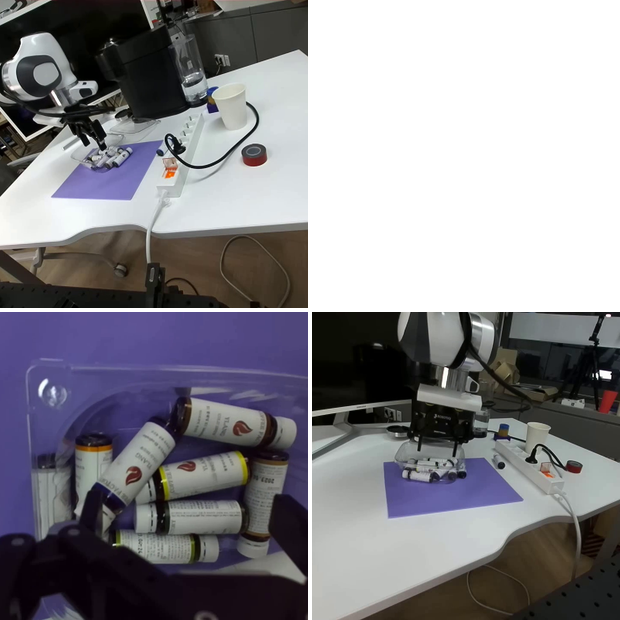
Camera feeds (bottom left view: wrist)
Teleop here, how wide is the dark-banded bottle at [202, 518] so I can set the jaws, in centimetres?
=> Around 2.3 centimetres across.
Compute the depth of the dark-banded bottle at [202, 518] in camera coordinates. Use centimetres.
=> It's roughly 21.1 centimetres from the lens.
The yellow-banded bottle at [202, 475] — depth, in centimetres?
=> Roughly 20.1 centimetres from the viewpoint.
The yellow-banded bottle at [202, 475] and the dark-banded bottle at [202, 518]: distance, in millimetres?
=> About 31 millimetres apart.
